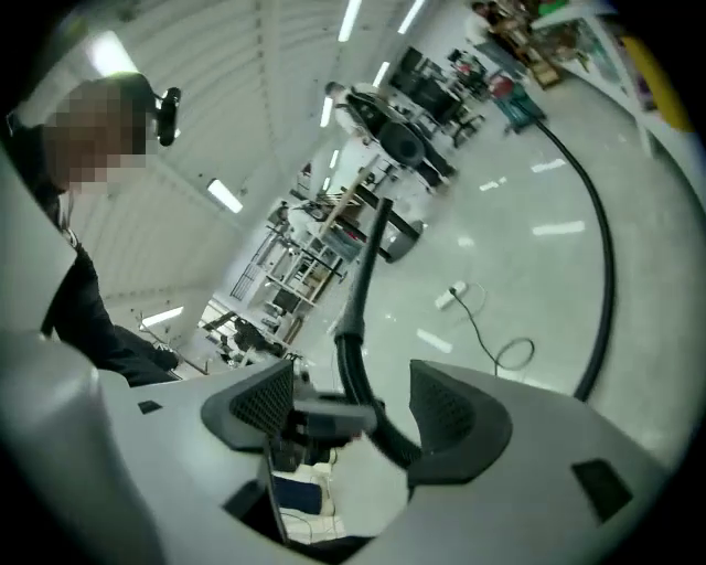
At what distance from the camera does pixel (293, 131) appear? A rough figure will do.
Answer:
approximately 10 ft
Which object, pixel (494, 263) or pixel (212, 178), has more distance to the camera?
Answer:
pixel (212, 178)
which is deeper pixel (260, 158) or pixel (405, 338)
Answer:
pixel (260, 158)
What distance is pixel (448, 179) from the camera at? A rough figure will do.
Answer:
approximately 5 ft
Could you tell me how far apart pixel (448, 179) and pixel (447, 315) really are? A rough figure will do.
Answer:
approximately 6 ft
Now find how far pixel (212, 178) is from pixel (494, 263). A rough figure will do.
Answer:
approximately 12 ft
